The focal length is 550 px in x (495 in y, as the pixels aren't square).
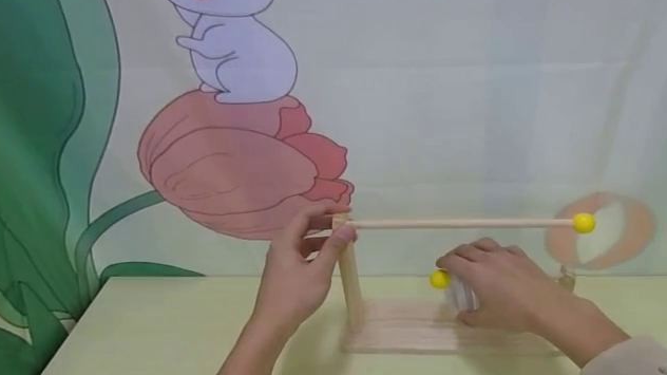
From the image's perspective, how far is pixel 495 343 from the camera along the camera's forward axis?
62.2 cm

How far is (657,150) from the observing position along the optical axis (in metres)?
0.583

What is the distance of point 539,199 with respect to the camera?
647 millimetres

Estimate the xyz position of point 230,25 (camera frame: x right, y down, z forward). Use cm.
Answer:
(-9.2, -16.8, 56.6)

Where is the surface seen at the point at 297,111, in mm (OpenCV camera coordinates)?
(-35, -89, 617)

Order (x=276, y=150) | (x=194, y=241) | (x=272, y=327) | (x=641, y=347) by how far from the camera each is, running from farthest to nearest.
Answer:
(x=194, y=241)
(x=276, y=150)
(x=272, y=327)
(x=641, y=347)

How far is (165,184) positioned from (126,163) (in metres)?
0.046

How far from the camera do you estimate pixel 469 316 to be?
1.808 feet

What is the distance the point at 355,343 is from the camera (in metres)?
0.658

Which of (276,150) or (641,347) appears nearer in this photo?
(641,347)

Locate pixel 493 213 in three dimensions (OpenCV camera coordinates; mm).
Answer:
(199, 35, 660)

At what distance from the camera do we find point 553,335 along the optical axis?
45.0 cm

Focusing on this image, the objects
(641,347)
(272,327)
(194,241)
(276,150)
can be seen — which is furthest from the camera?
(194,241)

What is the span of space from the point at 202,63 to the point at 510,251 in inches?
14.95

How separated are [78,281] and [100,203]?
0.137 m

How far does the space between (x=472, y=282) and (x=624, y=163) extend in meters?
0.255

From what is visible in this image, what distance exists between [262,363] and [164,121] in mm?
316

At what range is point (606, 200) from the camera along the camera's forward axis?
0.634 meters

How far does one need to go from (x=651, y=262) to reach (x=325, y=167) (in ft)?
1.545

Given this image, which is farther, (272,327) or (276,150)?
(276,150)

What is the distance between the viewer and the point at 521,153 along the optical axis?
611mm

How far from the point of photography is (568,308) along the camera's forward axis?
0.455 m

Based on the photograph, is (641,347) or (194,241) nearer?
(641,347)
